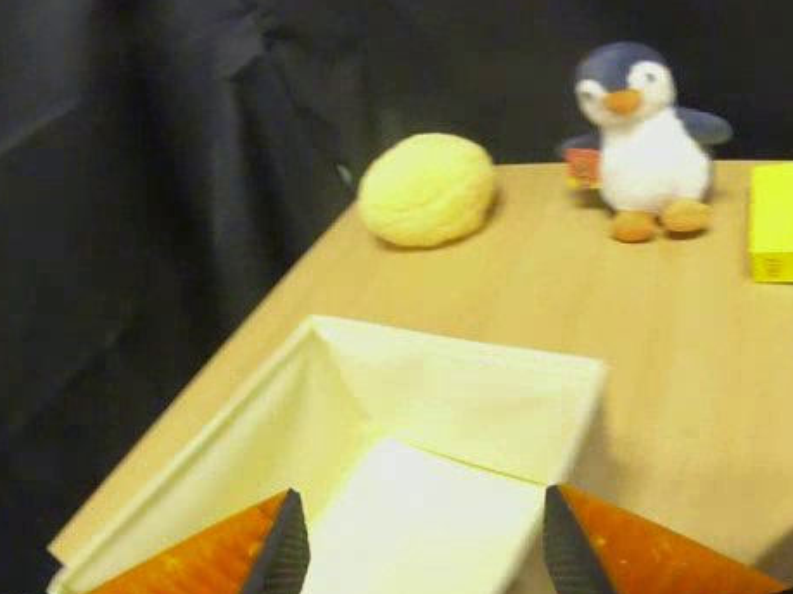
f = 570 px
If only the left half of the picture were blacked out, would the penguin plush be mostly blacked out too?
no
Suppose two grippers wait at opposite side edges of the image. Which one, left or right, has the shorter reach to the penguin plush?
right
